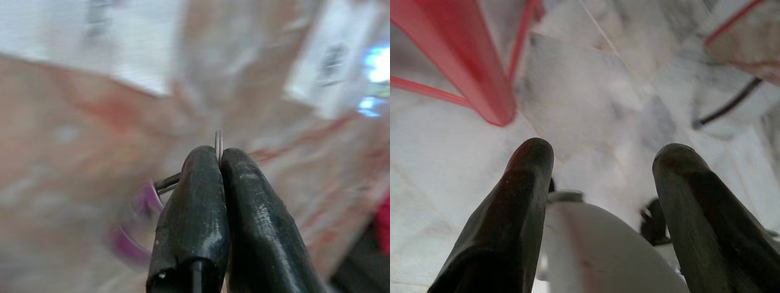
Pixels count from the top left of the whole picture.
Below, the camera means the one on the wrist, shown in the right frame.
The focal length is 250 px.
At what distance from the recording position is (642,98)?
691 millimetres

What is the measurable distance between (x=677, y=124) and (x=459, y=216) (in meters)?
0.616

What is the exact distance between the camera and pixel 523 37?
0.527m

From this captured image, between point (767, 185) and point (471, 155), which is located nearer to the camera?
point (471, 155)

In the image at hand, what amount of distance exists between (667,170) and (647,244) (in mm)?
72

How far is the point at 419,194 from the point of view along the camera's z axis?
0.564m

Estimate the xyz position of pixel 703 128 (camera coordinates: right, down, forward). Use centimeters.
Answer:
(34.8, -5.4, 73.2)

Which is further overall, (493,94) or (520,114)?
(520,114)

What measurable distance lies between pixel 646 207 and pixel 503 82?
47.4cm

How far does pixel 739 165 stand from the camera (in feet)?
2.486

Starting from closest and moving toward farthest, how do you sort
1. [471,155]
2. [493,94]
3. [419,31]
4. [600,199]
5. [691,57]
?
1. [419,31]
2. [493,94]
3. [471,155]
4. [600,199]
5. [691,57]

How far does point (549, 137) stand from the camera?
2.064 feet

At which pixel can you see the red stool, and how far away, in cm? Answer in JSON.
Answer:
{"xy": [468, 62], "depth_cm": 31.4}

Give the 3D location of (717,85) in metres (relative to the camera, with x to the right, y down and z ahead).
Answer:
(0.410, -0.191, 0.764)

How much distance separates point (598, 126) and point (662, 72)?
250 millimetres

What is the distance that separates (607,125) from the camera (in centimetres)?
66.4

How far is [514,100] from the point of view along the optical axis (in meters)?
0.616

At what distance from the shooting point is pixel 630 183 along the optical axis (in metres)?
0.667
